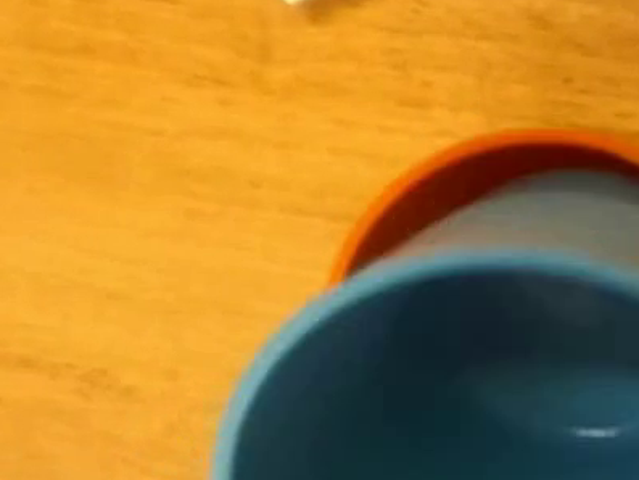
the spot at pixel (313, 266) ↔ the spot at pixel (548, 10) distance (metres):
0.086
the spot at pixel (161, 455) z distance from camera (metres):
0.327
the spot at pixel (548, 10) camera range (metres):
0.267
